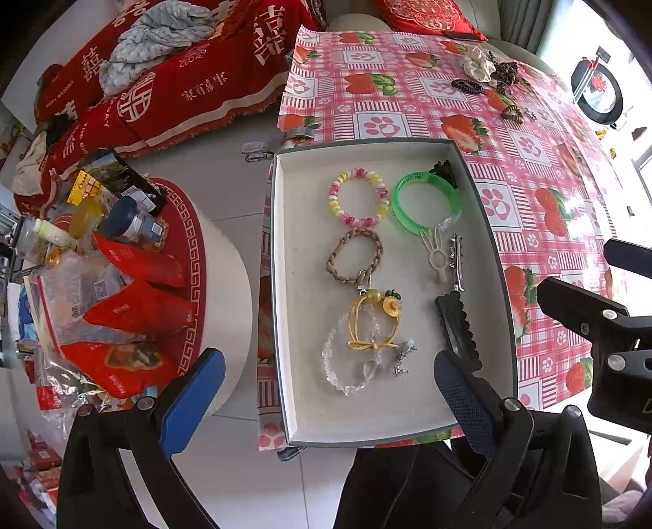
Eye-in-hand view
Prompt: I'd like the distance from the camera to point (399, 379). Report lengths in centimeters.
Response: 20.6

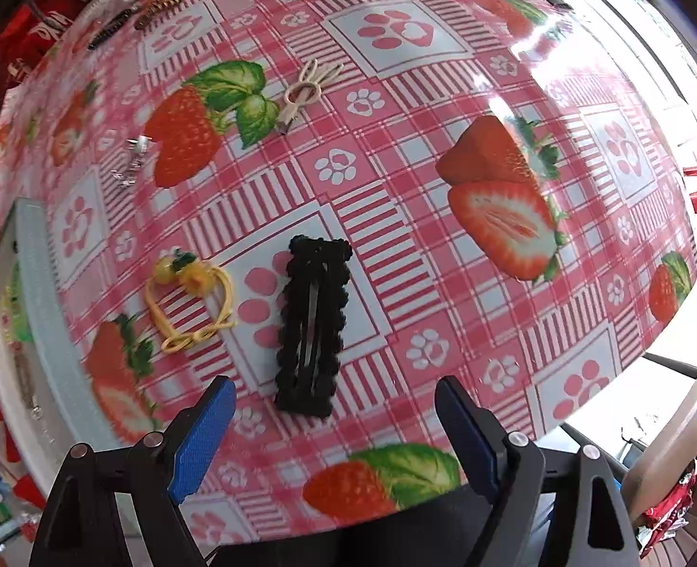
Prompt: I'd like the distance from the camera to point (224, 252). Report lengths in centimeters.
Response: 13.1

